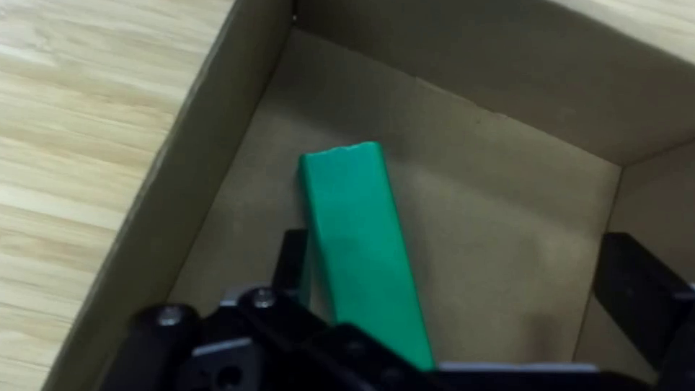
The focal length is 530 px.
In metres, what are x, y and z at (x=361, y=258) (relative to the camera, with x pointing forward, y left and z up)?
(0.171, -0.005, -0.020)

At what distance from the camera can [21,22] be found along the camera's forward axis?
0.188 metres

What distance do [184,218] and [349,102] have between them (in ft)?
0.250

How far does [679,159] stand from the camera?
177mm

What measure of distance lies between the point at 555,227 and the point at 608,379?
4.36 inches

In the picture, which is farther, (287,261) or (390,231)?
(390,231)

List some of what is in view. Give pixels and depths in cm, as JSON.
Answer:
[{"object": "block", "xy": [365, 247], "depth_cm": 17.2}]

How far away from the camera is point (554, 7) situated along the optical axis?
139mm

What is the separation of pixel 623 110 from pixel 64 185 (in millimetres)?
187

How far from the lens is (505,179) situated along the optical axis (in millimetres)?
199

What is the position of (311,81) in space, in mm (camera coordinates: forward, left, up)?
(196, 13, 42)

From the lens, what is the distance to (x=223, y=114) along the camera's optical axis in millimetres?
151

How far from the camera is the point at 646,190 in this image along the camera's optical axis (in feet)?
0.621

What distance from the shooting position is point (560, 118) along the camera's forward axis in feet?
0.625

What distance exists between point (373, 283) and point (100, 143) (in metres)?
0.105

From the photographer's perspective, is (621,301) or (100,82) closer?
(621,301)

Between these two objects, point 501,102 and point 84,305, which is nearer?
point 84,305

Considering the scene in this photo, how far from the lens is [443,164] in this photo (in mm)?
197
